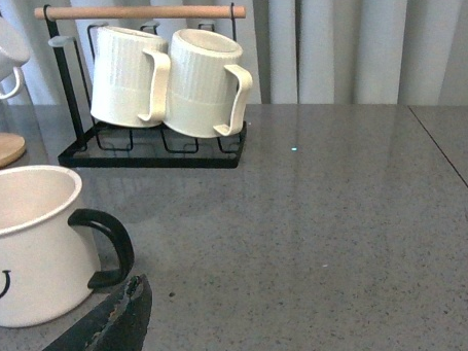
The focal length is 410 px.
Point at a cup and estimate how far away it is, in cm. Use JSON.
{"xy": [13, 242], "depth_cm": 24.8}
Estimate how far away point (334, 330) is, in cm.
28.5
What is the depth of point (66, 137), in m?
0.603
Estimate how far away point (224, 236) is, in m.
0.382
